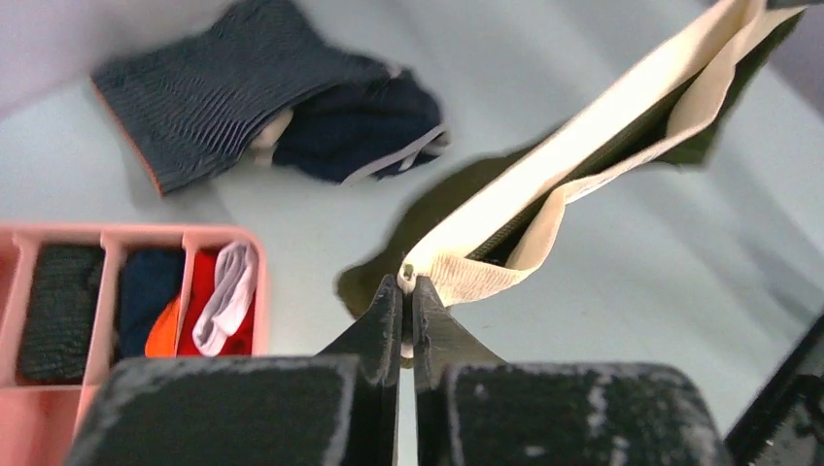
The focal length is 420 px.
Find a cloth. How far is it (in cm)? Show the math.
Pixel: (55, 342)
Opposite edges: (48, 382), (73, 246)
Size in the image = √((73 − 48)² + (382 − 246)²) = 138 px
Physical size ≈ 10.2 cm
Distance from the camera = focal length × physical size ÷ size in the image = 420 × 10.2 ÷ 138 = 31.0 cm
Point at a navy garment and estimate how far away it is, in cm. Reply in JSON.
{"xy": [153, 269], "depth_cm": 33.5}
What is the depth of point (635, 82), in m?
0.180
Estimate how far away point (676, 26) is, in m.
0.573
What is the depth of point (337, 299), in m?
0.406
